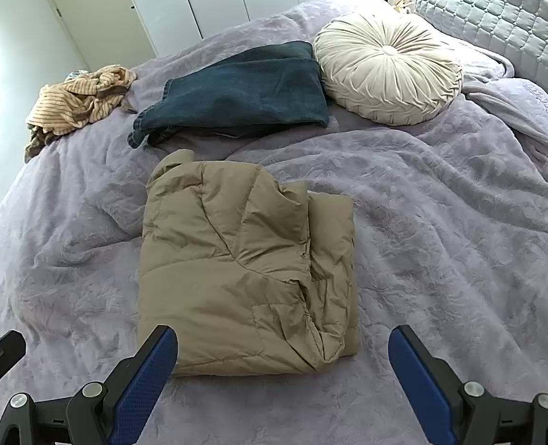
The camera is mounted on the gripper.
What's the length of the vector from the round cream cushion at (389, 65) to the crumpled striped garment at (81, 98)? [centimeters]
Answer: 115.5 cm
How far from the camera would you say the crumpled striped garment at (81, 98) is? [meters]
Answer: Looks like 0.955 m.
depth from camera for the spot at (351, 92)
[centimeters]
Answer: I'd estimate 55.0 cm.
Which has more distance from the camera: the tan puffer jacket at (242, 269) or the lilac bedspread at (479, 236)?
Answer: Probably the lilac bedspread.
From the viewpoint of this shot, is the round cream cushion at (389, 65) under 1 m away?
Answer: yes
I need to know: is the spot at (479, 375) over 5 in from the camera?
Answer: yes
